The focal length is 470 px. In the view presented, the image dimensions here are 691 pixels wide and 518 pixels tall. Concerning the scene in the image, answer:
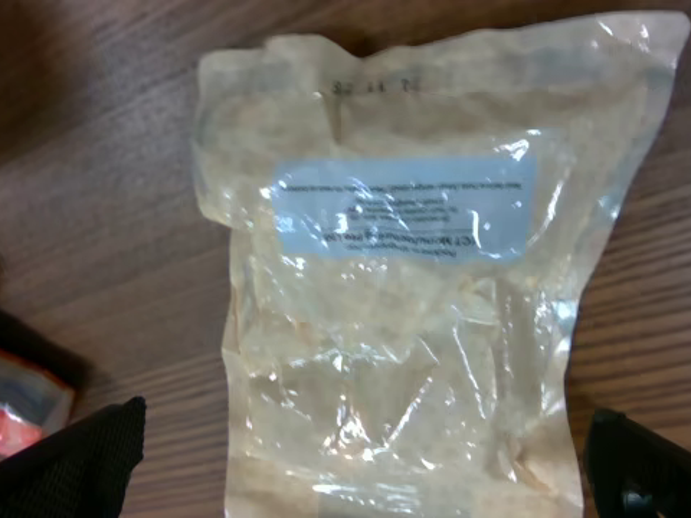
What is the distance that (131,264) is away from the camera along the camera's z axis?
0.207 m

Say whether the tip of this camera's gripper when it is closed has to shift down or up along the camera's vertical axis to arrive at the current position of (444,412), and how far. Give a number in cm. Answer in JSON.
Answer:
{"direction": "down", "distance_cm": 2.1}

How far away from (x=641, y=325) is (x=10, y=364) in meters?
0.283

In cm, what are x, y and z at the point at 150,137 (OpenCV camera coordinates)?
(-7.4, -4.6, 17.9)

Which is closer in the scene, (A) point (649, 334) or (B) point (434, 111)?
(B) point (434, 111)

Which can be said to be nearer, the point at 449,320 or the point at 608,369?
the point at 449,320

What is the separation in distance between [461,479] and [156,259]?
155 mm

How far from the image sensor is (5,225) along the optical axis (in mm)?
211

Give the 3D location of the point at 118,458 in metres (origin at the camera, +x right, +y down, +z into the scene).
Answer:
(-0.044, 0.038, 0.091)

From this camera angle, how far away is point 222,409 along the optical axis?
0.775 ft

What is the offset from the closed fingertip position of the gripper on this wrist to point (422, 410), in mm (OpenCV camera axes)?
(26, 21, 76)

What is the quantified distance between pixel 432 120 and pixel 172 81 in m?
0.097

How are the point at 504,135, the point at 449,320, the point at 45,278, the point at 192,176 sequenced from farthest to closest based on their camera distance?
the point at 45,278, the point at 192,176, the point at 449,320, the point at 504,135

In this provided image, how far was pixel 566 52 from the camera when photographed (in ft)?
0.413

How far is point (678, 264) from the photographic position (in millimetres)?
162

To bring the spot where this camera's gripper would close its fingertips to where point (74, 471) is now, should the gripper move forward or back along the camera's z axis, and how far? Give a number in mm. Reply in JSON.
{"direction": "back", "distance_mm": 18}

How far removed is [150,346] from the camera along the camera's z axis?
0.226 metres

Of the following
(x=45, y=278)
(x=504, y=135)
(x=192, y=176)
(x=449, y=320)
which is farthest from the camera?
(x=45, y=278)

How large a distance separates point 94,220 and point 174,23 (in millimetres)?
90

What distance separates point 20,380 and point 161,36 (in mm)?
177

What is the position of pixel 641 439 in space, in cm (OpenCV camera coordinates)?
(4.9, 3.0, 7.5)

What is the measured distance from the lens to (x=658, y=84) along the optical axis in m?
0.125

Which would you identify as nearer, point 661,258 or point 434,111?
point 434,111

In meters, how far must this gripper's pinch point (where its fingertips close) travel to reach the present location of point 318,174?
0.075

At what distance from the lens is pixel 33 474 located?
6.8cm

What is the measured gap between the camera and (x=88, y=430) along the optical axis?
81 mm

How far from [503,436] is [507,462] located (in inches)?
0.49
